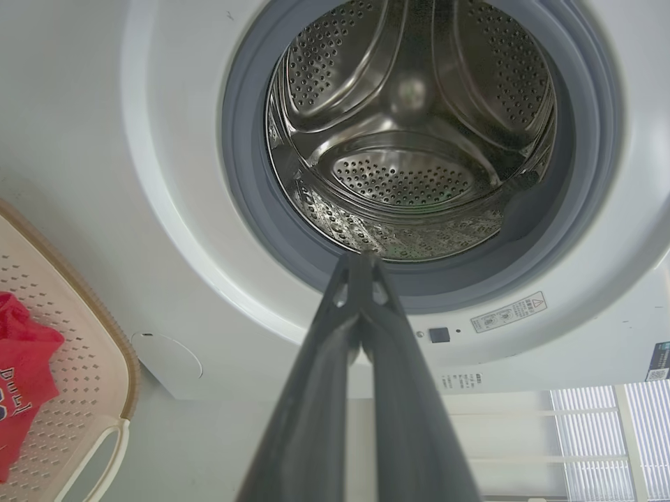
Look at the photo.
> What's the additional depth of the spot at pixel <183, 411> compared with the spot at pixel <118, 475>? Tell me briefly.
The gap is 5.0 inches.
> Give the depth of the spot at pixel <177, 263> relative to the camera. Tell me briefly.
16.0 inches or so.
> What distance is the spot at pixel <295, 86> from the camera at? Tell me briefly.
About 25.8 inches.
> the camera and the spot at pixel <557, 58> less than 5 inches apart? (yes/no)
No
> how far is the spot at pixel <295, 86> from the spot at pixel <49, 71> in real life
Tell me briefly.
Roughly 16.6 inches in a straight line.
